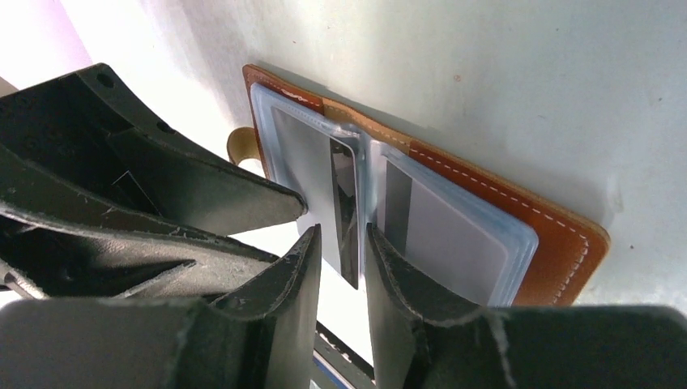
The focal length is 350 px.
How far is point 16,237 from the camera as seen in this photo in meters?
0.120

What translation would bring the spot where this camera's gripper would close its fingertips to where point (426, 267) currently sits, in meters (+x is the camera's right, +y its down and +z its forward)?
(0.031, 0.009, -0.022)

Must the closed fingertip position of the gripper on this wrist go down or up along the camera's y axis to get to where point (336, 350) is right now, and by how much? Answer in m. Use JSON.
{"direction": "down", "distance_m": 0.109}

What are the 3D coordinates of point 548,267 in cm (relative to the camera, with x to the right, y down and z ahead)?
(5.4, 2.0, 9.4)

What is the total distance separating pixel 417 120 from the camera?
4.32 inches

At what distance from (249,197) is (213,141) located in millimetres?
111

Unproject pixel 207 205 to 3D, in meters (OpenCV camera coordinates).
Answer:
(-0.072, 0.006, 0.181)

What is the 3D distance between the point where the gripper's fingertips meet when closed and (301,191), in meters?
0.038

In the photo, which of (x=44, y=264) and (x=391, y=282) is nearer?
(x=391, y=282)

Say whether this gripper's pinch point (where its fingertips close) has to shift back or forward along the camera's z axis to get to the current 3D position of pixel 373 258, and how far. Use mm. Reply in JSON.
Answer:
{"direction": "back", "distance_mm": 37}

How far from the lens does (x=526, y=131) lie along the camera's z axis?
3.37 inches

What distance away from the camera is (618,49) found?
2.57 inches

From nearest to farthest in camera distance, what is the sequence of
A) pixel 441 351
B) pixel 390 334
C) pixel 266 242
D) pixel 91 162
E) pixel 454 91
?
pixel 441 351, pixel 390 334, pixel 454 91, pixel 91 162, pixel 266 242

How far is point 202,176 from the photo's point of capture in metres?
0.171

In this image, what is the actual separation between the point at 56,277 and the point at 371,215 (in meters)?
0.121

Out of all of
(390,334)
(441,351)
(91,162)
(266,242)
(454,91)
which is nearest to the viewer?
(441,351)

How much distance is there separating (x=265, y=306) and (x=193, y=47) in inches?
7.71

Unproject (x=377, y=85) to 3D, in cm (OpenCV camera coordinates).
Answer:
(1.0, -3.6, 11.5)

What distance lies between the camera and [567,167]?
0.270 ft

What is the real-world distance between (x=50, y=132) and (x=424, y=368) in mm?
175

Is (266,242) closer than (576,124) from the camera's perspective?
No

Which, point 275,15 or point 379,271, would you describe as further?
point 275,15

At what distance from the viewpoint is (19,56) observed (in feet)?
1.563

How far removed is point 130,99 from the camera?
169mm

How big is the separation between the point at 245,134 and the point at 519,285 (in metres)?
0.157

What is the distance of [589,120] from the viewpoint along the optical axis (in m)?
0.074

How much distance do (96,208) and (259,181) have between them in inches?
2.69
